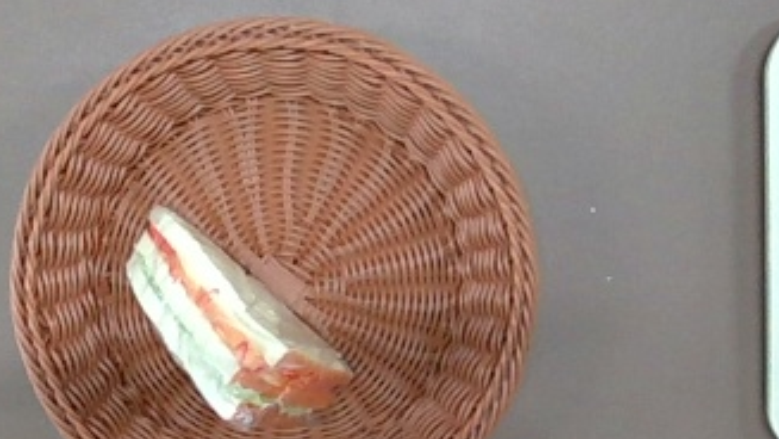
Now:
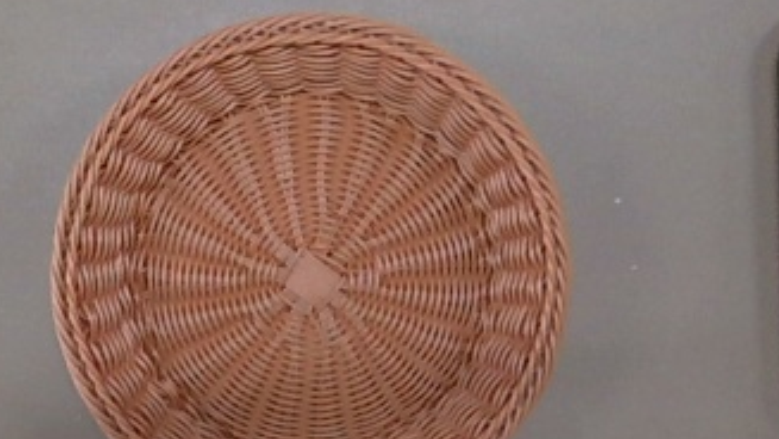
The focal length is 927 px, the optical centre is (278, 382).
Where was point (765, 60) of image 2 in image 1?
[748, 67]
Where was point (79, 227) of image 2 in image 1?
[39, 233]
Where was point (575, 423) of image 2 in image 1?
[545, 435]
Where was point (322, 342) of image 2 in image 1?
hidden
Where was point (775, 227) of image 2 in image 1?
[754, 240]
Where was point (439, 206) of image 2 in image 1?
[407, 214]
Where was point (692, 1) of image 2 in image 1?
[672, 5]
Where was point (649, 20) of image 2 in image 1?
[627, 24]
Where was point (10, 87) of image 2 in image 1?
out of view
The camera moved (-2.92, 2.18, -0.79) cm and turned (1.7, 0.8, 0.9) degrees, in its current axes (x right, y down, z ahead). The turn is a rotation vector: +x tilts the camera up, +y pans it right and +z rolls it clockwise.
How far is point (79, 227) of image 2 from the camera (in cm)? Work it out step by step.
Same point in image 1: (39, 233)
Lens distortion: small
Corrected for the turn = (39, 233) rotated by (-1.7, -0.8, -0.9) degrees = (24, 264)
Shift in x = 24 − 79 = -55 px
Pixels from centre = 24 − 278 = -254 px
Depth = (focal length × move right − pixels from centre × move ahead) ÷ shift = (927 × (-2.92) − (-254) × (-0.79)) ÷ (-55) = (-2706.84 − 200.66) ÷ (-55) = -2907.5 ÷ (-55) = 52.9 cm
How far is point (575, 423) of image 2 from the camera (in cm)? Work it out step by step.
Same point in image 1: (545, 435)
Lens distortion: small
Corrected for the turn = (545, 435) rotated by (-1.7, -0.8, -0.9) degrees = (533, 458)
Shift in x = 533 − 575 = -42 px
Pixels from centre = 533 − 278 = 255 px
Depth = (focal length × move right − pixels from centre × move ahead) ÷ shift = (927 × (-2.92) − 255 × (-0.79)) ÷ (-42) = (-2706.84 − (-201.45)) ÷ (-42) = -2505.39 ÷ (-42) = 59.7 cm
